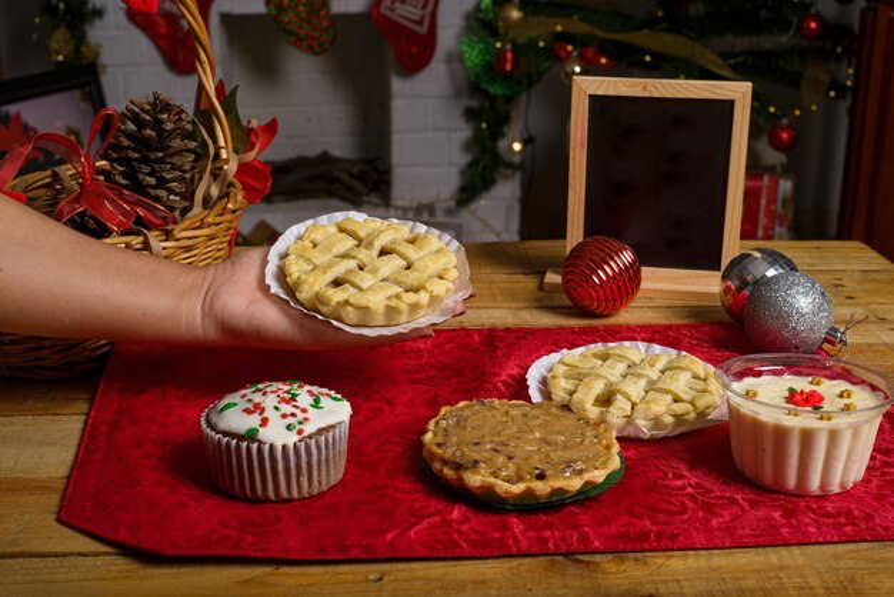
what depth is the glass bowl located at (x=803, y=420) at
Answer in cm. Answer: 96
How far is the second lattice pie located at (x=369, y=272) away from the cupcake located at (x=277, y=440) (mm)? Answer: 212
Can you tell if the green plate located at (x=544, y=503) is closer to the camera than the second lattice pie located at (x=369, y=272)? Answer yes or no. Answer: yes
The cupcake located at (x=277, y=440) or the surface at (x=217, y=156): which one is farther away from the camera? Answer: surface at (x=217, y=156)
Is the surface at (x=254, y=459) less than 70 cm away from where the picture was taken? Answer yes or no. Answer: no
